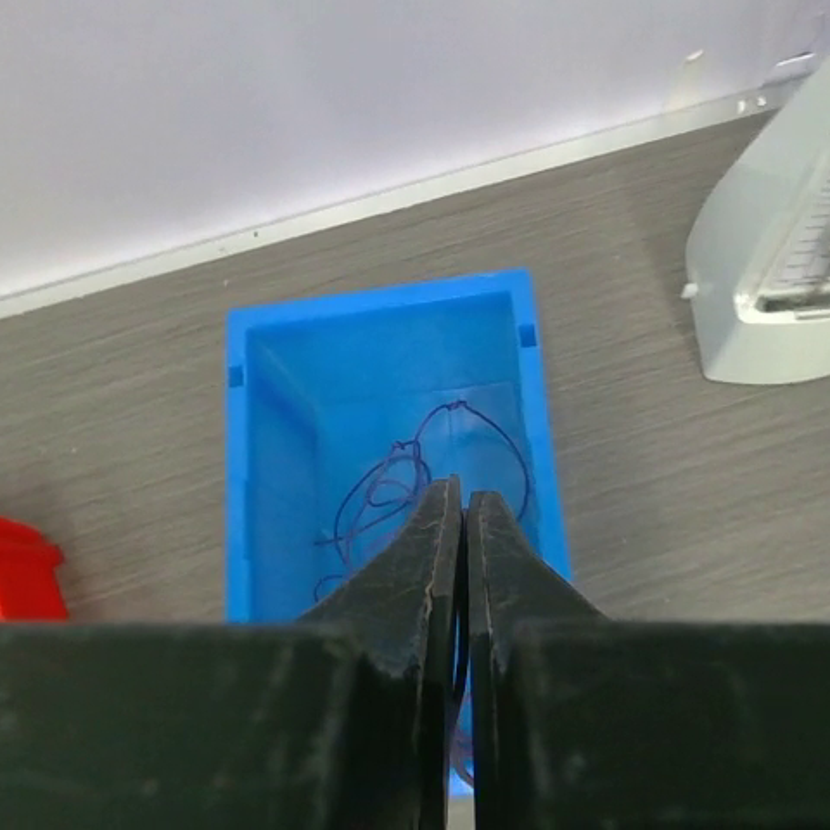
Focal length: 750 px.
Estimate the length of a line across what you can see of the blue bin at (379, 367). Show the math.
Real size ≈ 14.8 cm
Edge pixels: (229, 468), (549, 424)
Apparent size = √((549 − 229)² + (468 − 424)²) = 323 px
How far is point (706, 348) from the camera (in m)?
0.448
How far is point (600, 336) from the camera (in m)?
0.471
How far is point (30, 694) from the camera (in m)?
0.033
